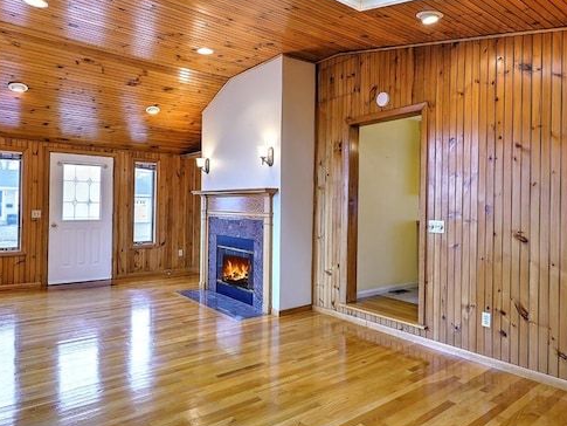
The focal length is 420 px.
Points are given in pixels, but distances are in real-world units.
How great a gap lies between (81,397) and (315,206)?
3075 millimetres

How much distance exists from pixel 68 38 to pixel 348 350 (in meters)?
3.91

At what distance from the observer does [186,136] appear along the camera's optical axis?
694 cm

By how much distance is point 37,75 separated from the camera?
4.71m

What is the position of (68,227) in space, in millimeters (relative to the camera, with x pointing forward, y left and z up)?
(6560, 3304, -221)

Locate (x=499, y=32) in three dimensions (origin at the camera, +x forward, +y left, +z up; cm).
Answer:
(326, -171, 143)

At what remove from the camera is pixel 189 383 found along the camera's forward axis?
2983mm

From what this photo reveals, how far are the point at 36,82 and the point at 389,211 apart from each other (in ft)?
15.0

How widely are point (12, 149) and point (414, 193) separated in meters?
5.81

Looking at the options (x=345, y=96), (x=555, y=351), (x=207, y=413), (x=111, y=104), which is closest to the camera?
(x=207, y=413)

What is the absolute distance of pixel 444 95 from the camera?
12.2 feet

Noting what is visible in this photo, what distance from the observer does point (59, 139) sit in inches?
251

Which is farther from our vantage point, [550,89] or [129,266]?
[129,266]

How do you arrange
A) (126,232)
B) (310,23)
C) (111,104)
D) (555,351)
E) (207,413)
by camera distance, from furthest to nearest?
(126,232) → (111,104) → (310,23) → (555,351) → (207,413)

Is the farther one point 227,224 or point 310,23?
point 227,224

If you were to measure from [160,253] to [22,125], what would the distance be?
2919mm

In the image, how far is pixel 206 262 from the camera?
20.1ft

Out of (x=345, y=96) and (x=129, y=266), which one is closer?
(x=345, y=96)

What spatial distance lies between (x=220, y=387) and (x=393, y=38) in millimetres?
3261

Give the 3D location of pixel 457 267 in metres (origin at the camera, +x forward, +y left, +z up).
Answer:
(3.63, -1.51, -0.47)

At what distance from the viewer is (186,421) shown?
2465 mm

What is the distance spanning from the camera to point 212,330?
4.19 meters

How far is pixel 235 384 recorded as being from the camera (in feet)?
9.73
